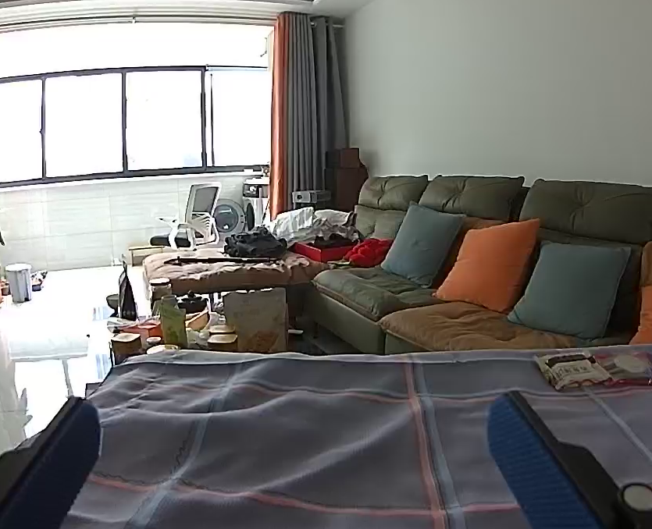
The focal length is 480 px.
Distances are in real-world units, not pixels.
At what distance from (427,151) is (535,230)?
4.536 ft

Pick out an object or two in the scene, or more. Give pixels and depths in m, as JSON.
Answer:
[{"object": "plaid tablecloth", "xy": [296, 523], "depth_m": 0.236}]

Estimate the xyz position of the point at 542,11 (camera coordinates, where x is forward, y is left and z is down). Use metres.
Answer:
(1.982, -1.093, -1.249)

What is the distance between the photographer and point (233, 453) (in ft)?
0.990

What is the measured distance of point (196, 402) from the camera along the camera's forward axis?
14.58 inches

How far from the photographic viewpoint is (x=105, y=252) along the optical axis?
175.74 inches

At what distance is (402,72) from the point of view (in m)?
3.208

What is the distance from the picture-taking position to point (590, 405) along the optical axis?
35.6 centimetres

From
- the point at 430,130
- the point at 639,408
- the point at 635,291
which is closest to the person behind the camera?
the point at 639,408

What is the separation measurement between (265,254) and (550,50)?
77.73 inches

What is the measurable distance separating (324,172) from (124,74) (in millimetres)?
2365

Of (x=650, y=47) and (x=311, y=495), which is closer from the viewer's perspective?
(x=311, y=495)

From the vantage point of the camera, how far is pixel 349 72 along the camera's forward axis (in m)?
3.902

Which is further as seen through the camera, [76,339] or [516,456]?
[76,339]

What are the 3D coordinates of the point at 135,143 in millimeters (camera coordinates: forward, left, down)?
(4517, 1924, -1230)

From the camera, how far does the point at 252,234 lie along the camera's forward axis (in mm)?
3138

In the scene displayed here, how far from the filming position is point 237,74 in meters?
4.774

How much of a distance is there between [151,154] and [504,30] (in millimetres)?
3606
